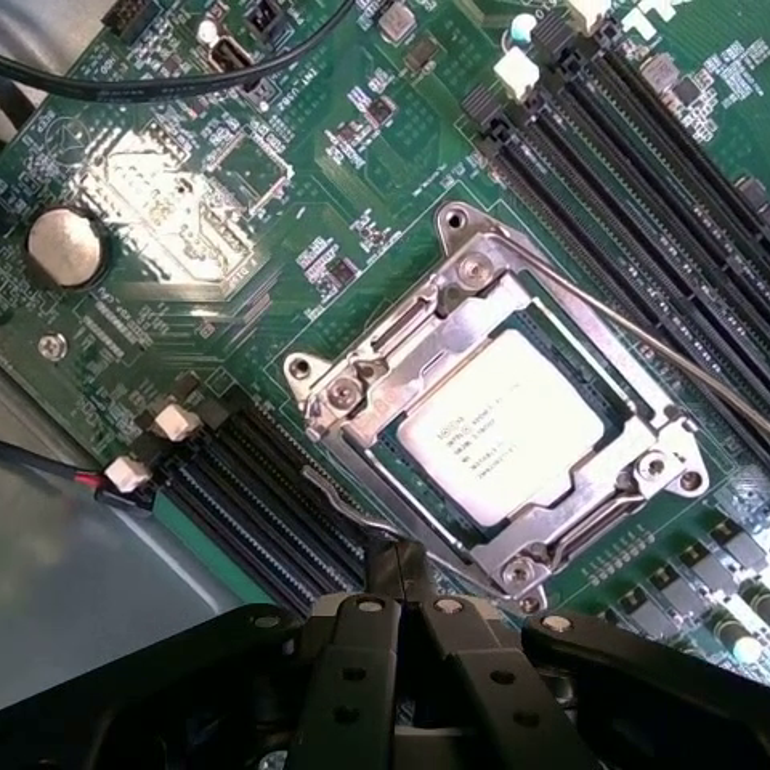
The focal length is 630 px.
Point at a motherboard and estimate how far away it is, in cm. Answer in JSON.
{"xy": [235, 210], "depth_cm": 16.5}
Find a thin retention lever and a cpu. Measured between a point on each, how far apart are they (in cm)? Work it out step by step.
Thin retention lever: pixel (701, 376), depth ≈ 16.1 cm
Cpu: pixel (506, 432), depth ≈ 16.3 cm
Difference across the image ≈ 5.2 cm
Depth difference = 16.3 − 16.1 = 0.2 cm
Total distance = √(difference across the image² + depth difference²) = √(5.2² + 0.2²) = 5.2 cm
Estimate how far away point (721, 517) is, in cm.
17.1
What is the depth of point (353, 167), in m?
0.160
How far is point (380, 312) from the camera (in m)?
0.167
